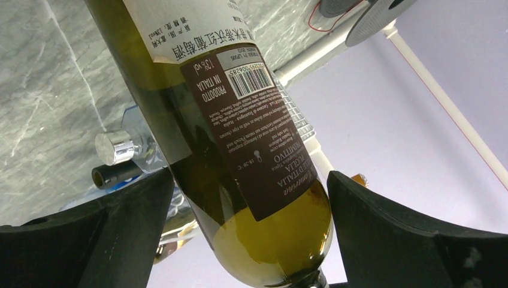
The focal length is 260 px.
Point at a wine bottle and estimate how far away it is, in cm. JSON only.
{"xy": [180, 42], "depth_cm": 10.6}
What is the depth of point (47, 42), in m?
0.17
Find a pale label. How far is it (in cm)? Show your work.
Pixel: (186, 27)
Edges: (139, 31), (250, 31)
Size in the image = 250 − 139 = 111 px
Actual size ≈ 4.9 cm
Distance from the camera = focal length × actual size ÷ size in the image = 260 × 4.9 ÷ 111 = 11.5 cm
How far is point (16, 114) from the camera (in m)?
0.21
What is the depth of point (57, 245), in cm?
6.5
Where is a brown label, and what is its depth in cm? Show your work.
Pixel: (228, 77)
Edges: (217, 54), (289, 203)
Size in the image = √((289 − 217)² + (203 − 54)²) = 165 px
Actual size ≈ 7.0 cm
Distance from the camera = focal length × actual size ÷ size in the image = 260 × 7.0 ÷ 165 = 11.0 cm
